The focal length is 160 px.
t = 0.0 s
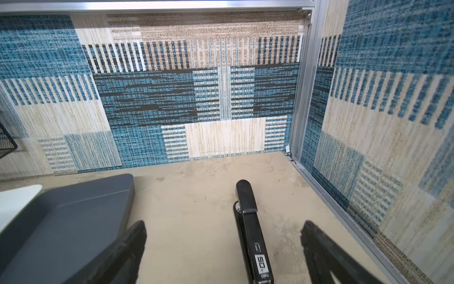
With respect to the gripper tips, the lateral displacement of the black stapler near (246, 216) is 0.038 m right.
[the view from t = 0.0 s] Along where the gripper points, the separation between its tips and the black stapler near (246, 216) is 0.114 m.
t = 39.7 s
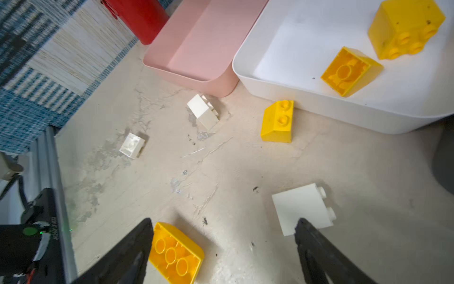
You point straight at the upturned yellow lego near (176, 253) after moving 0.046 m left and 0.074 m down.
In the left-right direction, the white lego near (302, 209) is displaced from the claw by 0.066 m right.
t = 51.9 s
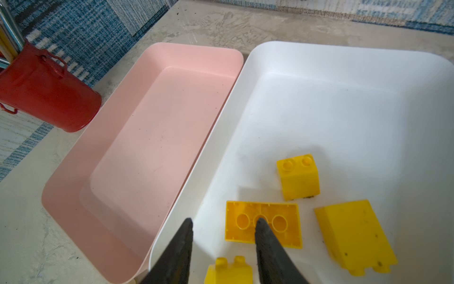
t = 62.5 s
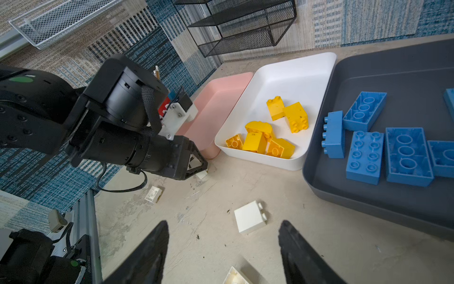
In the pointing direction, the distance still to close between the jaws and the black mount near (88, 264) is 0.136 m.
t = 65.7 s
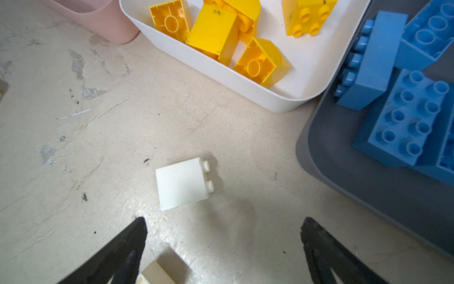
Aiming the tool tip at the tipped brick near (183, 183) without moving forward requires 0.032 m left and 0.001 m up.
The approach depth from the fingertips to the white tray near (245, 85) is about 0.068 m.
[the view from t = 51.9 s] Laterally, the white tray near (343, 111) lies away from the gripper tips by 0.140 m right.
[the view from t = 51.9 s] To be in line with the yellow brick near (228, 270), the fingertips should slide 0.004 m right.
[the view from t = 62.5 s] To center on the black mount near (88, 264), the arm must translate left.
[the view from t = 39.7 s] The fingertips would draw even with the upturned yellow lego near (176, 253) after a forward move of 0.031 m.
